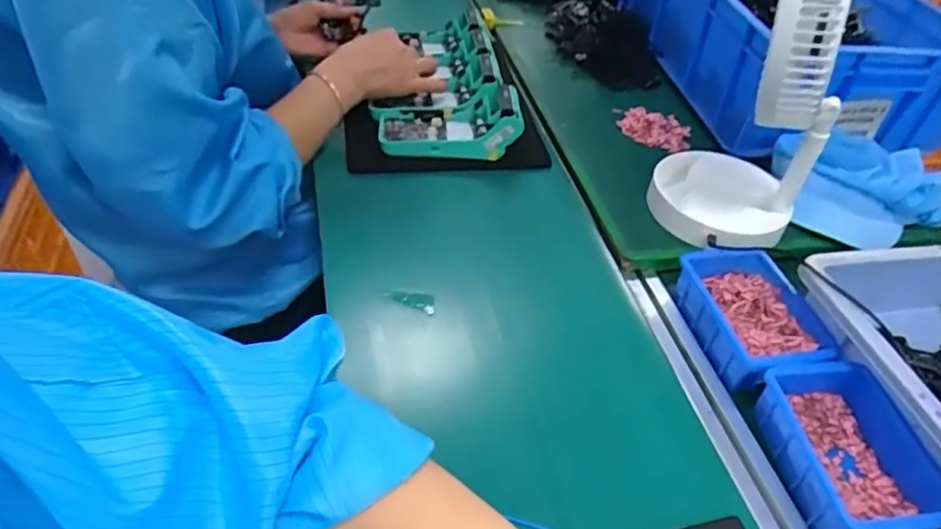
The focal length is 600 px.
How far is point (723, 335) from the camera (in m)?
0.560
